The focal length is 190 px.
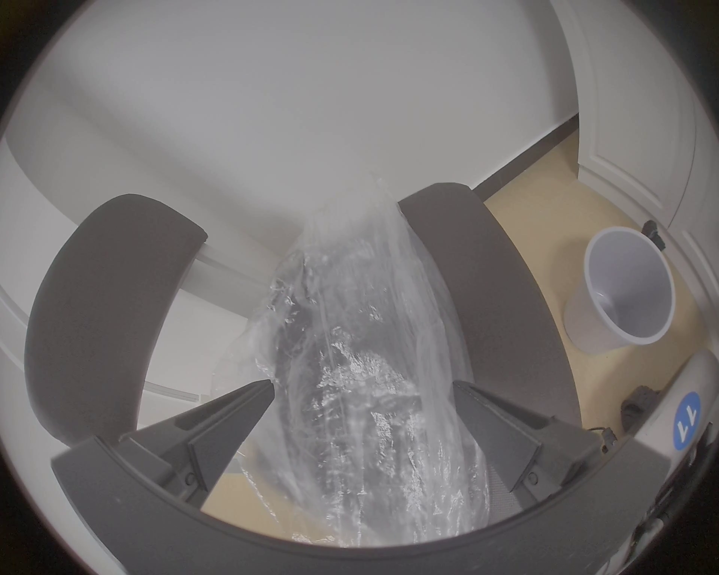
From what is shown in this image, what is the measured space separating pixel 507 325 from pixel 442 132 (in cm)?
59.8

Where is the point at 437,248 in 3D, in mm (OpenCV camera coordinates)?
(80, -41, 189)

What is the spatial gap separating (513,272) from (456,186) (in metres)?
0.147

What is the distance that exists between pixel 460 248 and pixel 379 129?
0.443 metres

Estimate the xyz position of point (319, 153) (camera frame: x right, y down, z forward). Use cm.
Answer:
(-10.0, -33.8, 42.4)

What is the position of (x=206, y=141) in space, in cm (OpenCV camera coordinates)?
(-35.7, -34.1, 31.0)

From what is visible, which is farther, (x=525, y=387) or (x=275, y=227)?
(x=275, y=227)

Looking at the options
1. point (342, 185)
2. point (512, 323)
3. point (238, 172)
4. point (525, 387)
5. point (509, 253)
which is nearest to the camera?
point (525, 387)

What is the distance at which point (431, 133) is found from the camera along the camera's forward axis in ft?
1.457

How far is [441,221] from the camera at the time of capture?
0.660ft

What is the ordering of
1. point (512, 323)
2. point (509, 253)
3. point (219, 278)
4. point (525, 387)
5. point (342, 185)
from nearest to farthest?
point (525, 387) < point (512, 323) < point (509, 253) < point (219, 278) < point (342, 185)

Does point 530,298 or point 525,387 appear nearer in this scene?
point 525,387

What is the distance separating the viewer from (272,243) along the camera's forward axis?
1.849ft

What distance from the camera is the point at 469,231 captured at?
0.580 ft

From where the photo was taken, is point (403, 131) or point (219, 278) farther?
point (403, 131)

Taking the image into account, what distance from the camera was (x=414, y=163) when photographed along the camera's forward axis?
506 millimetres

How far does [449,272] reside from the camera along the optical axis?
0.555 ft

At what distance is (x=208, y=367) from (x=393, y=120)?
84.4 cm

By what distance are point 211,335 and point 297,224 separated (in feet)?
1.244

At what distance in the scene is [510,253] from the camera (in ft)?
0.486

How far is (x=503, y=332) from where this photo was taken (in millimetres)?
123

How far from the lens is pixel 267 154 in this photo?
388 millimetres

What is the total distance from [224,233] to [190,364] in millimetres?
384
